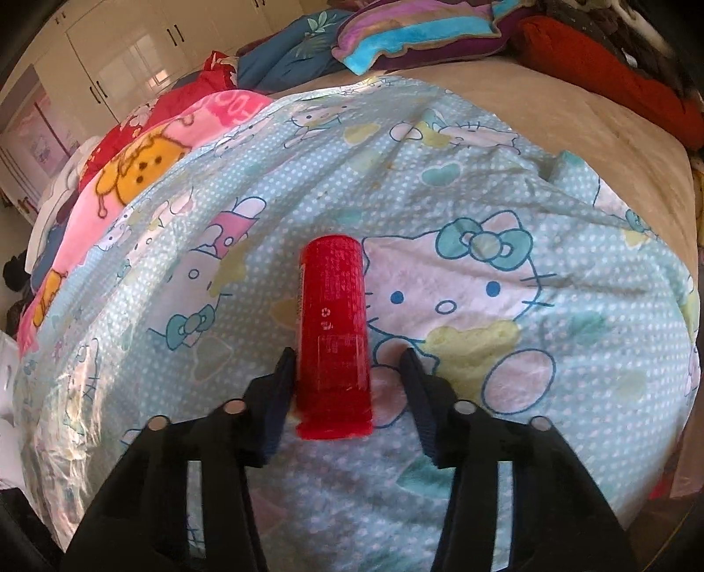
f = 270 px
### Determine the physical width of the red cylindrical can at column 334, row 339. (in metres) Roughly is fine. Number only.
0.03

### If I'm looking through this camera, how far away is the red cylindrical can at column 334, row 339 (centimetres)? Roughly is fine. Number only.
11

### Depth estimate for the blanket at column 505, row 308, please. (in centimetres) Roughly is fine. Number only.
10

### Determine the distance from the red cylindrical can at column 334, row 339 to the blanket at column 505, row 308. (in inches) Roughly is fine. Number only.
3

